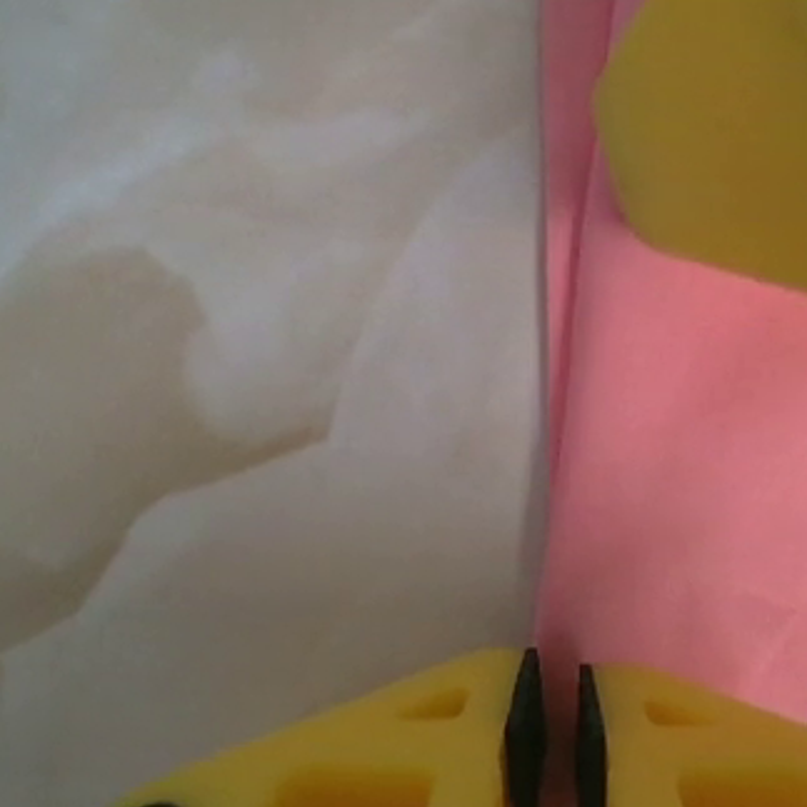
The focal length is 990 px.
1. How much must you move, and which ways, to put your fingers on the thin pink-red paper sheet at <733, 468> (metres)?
Right: 0.017m; up: 0.018m; forward: 0.015m.
